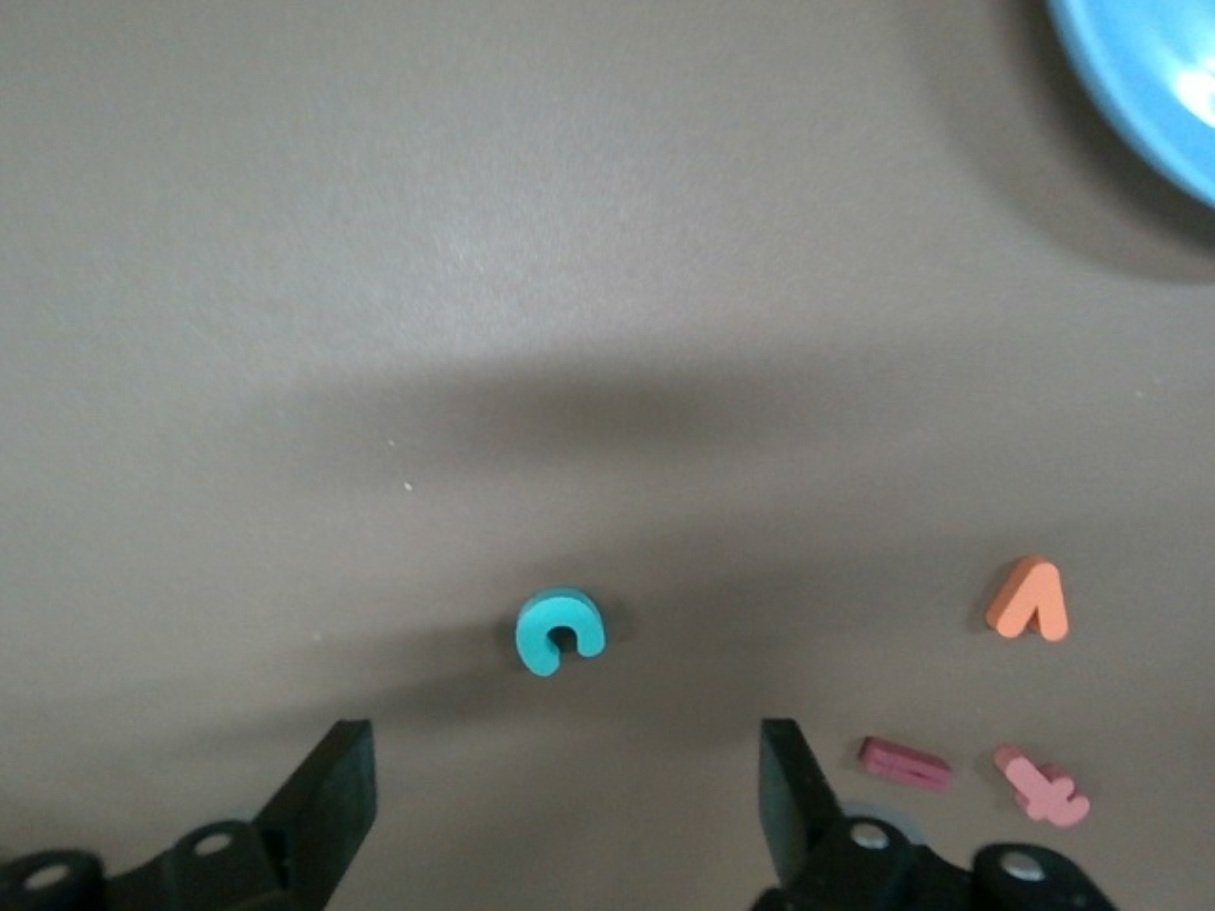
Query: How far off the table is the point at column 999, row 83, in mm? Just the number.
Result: 0
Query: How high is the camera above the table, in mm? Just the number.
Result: 205
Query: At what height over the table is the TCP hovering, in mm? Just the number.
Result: 53
